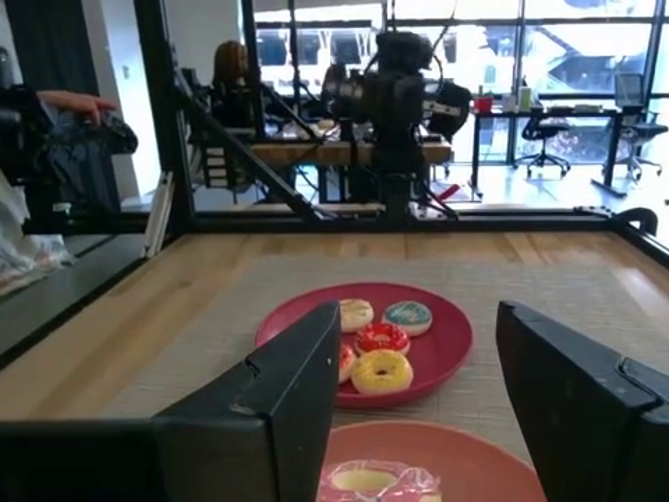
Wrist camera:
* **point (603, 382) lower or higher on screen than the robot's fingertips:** lower
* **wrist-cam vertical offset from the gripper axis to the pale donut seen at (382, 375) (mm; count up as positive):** -170
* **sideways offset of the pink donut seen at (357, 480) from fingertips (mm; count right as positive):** -27
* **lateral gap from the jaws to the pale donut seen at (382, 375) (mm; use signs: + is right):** -15
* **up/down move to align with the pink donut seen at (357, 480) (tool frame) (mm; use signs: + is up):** -146
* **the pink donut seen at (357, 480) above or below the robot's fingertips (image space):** below
